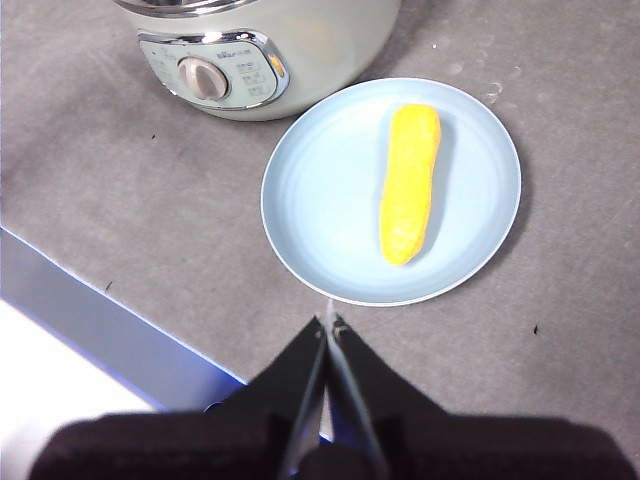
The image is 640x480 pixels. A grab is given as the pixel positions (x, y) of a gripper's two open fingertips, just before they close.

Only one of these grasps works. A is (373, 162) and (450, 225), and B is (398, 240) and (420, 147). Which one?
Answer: A

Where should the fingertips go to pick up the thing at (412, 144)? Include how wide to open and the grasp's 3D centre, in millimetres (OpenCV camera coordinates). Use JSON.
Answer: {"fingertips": [[374, 191], [447, 195]], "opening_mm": 57, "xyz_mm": [65, -36, 357]}

